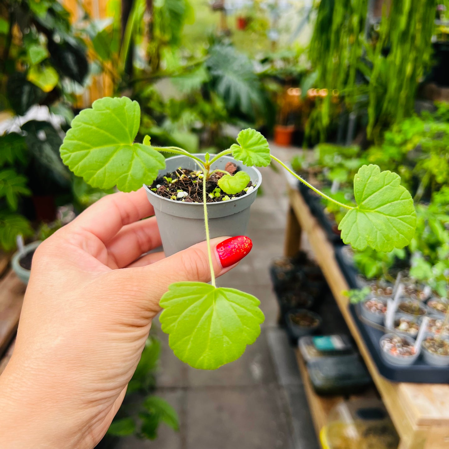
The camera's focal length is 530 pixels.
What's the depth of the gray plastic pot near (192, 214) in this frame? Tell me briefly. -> I'd estimate 260 millimeters.
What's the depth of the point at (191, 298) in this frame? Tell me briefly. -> I'd estimate 229 millimeters.
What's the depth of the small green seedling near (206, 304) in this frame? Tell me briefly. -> I'd estimate 230 millimeters.
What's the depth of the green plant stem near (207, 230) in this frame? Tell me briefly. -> I'd estimate 242 millimeters.
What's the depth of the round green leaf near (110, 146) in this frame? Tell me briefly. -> I'd estimate 235 millimeters.
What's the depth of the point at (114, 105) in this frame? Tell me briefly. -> I'd estimate 233 millimeters.
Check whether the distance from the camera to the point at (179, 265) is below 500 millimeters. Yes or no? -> yes
